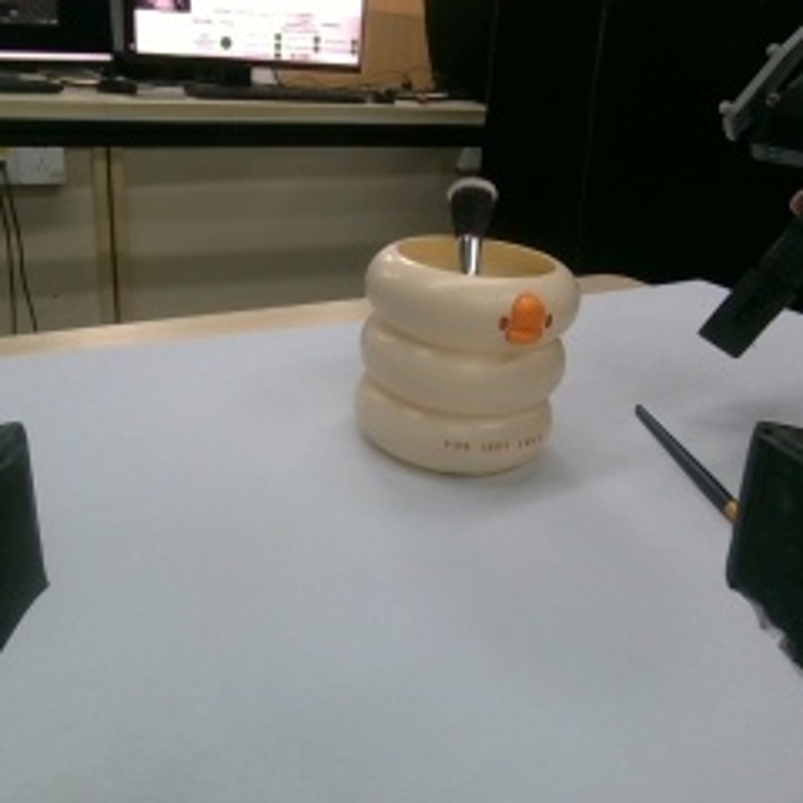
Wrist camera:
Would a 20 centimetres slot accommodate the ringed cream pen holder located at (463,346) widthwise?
yep
